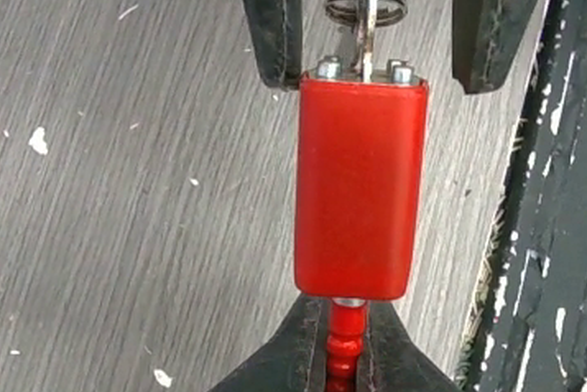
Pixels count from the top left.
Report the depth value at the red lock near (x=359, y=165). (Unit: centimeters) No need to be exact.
It's about 9 centimeters away.

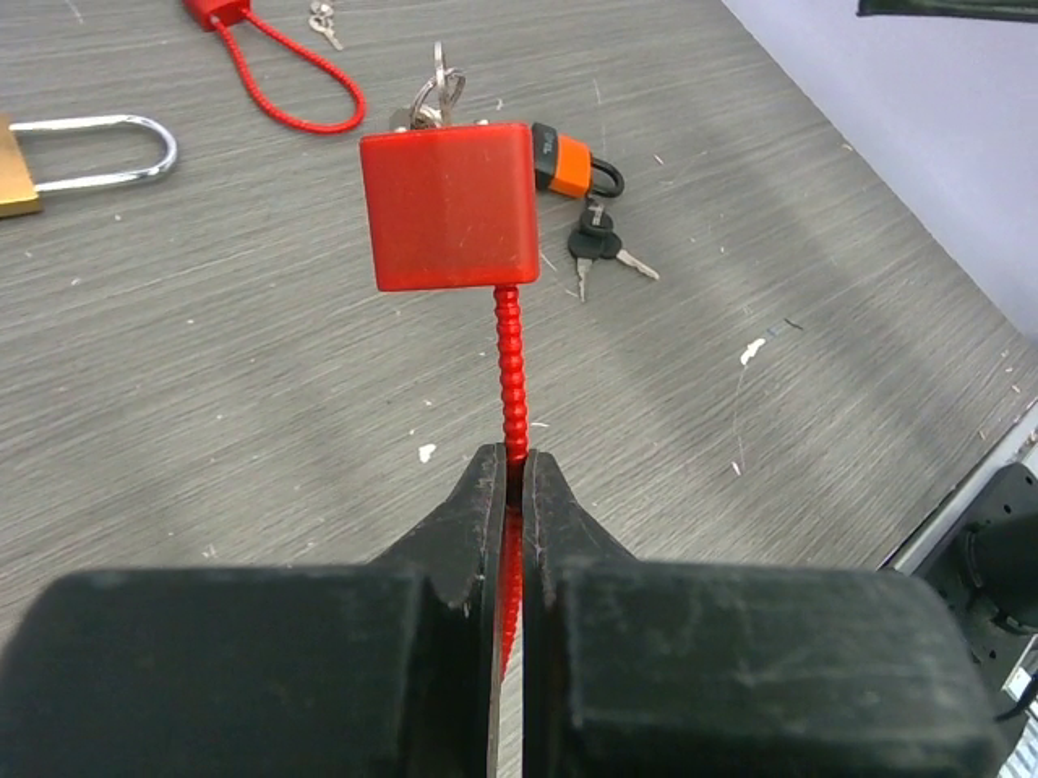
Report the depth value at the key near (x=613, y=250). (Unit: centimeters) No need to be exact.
It's about 42 centimeters away.

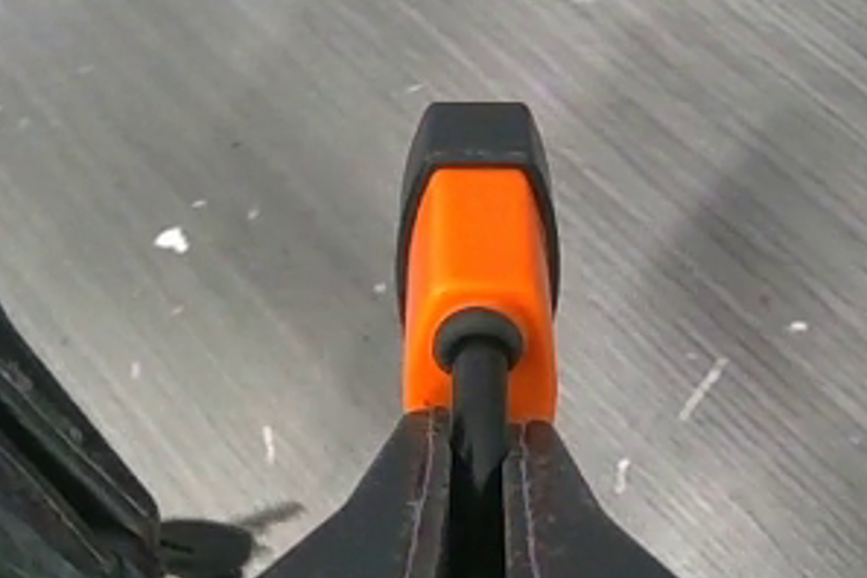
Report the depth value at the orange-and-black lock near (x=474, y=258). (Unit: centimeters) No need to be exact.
It's about 14 centimeters away.

